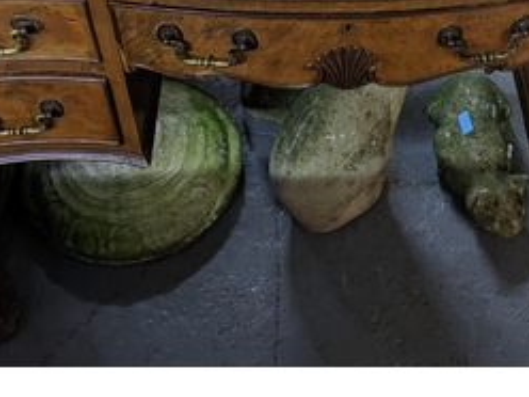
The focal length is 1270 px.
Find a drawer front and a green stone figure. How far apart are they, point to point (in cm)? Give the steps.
Drawer front: pixel (344, 43), depth ~ 146.0 cm
Green stone figure: pixel (478, 152), depth ~ 197.6 cm
Gap in the image plane ~ 28.2 cm
Depth gap = 197.6 - 146.0 = 51.6 cm
Distance = sqrt(gap in the image plane**2 + depth gap**2) = sqrt(28.2**2 + 51.6**2) = 58.8 cm
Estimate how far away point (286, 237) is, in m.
1.96
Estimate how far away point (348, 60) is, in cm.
147.8
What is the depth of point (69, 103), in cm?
151.8
